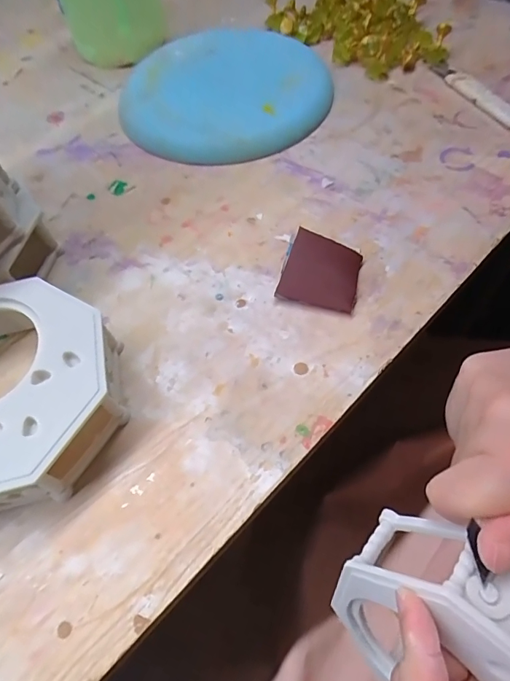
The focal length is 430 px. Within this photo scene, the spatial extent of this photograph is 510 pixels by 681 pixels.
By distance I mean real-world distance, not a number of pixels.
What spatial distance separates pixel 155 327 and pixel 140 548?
0.121m

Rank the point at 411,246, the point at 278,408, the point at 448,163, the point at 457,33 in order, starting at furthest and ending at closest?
1. the point at 457,33
2. the point at 448,163
3. the point at 411,246
4. the point at 278,408

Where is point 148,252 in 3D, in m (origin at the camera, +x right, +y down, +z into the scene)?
(-0.073, -0.060, 0.293)

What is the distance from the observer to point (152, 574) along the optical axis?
19.2 centimetres

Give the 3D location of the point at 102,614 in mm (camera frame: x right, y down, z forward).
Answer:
(-66, 119, 185)

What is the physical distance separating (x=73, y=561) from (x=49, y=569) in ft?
0.037

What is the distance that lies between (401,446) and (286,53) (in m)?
0.360

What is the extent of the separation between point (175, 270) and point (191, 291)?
21 millimetres

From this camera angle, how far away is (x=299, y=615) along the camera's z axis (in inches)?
11.69

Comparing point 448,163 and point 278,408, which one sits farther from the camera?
point 448,163

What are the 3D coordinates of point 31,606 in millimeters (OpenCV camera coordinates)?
(-98, 117, 189)

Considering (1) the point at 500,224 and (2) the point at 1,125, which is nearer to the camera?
(1) the point at 500,224

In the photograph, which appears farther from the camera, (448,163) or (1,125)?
(1,125)

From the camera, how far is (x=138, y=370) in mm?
246

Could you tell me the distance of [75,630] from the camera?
7.23 inches

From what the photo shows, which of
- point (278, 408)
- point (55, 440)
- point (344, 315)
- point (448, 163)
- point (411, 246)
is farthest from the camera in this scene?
point (448, 163)

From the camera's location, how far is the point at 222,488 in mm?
209

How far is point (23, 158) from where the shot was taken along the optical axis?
362 millimetres

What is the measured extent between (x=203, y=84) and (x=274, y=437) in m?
0.296

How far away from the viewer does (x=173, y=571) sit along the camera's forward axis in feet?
0.632

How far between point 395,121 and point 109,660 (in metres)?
0.399

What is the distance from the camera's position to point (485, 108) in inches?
13.74

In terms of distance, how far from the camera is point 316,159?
332 mm
